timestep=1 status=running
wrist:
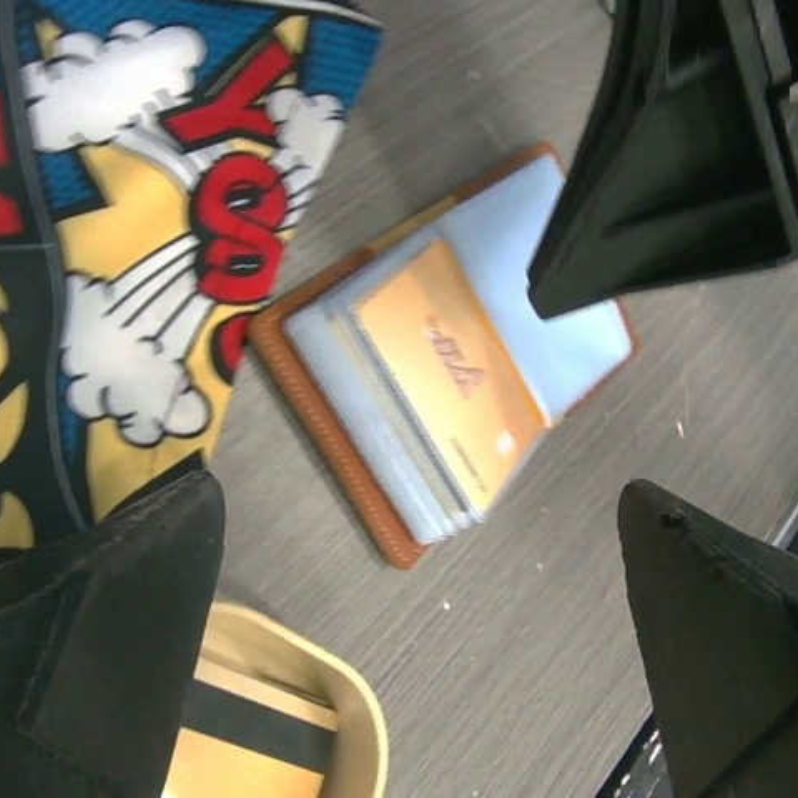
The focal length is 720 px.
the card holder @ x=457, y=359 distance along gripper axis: 9 cm
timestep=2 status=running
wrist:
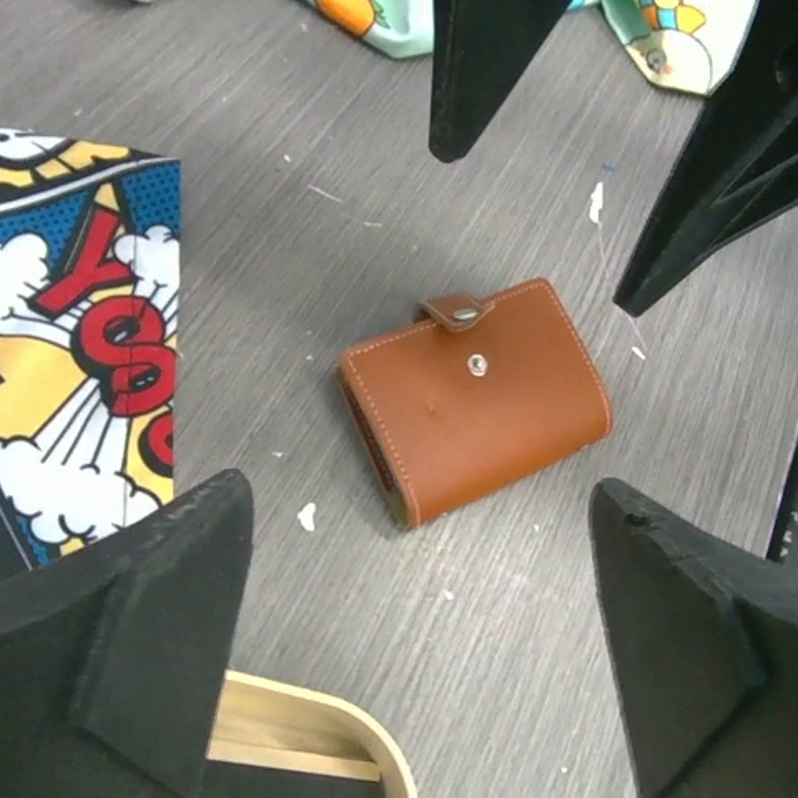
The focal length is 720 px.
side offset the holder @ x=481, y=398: 2 cm right
